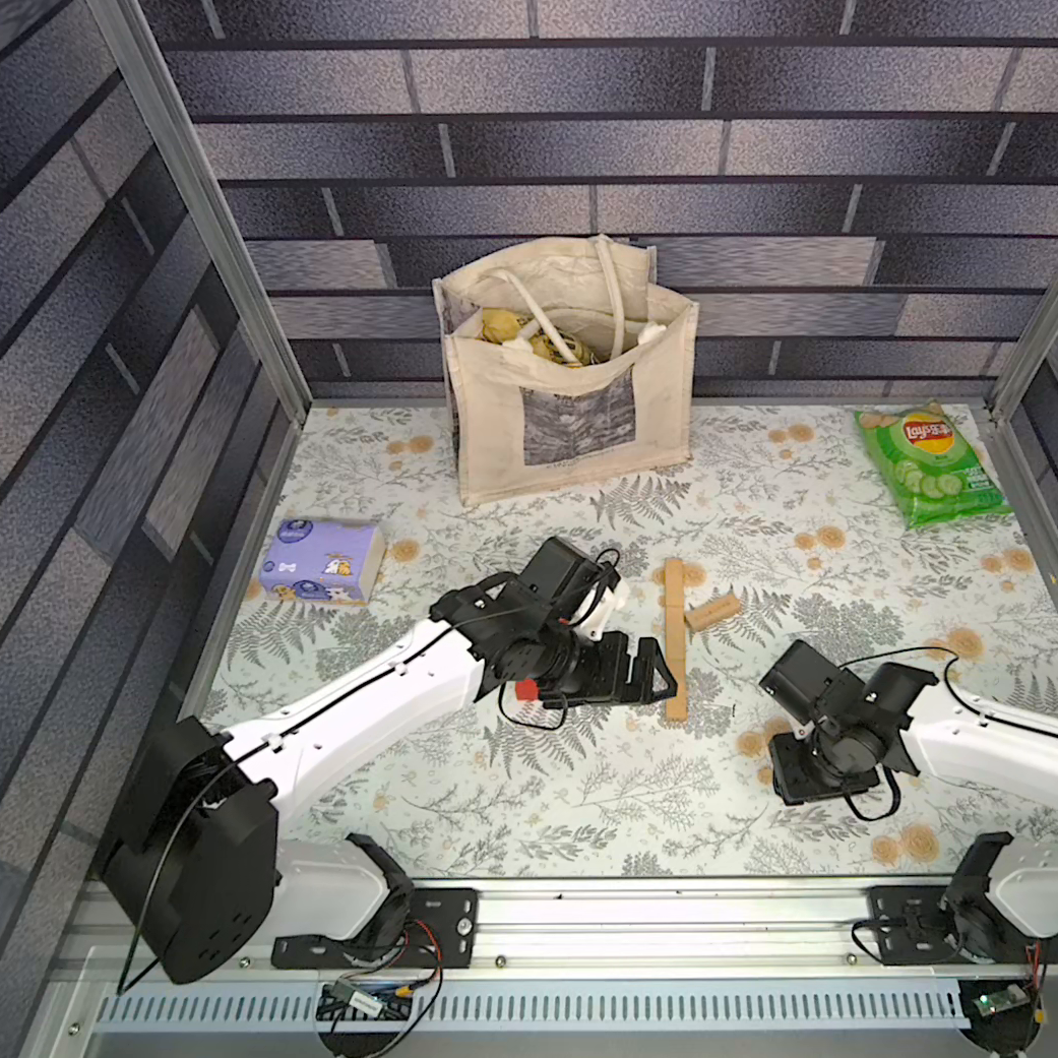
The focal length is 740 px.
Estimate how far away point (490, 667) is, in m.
0.58
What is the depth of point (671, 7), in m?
0.82
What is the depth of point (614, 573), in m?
0.80
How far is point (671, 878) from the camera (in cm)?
79.4
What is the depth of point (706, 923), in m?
0.77
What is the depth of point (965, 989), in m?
0.73
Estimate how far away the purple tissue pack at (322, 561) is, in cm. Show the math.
Opposite edges: (319, 601), (325, 521)
Physical size ≈ 10.7 cm
Size in the image = sqrt((325 - 319)^2 + (601 - 521)^2) = 80 px
Distance = focal length * physical size / size in the image = 740 * 10.7 / 80 = 99.0 cm
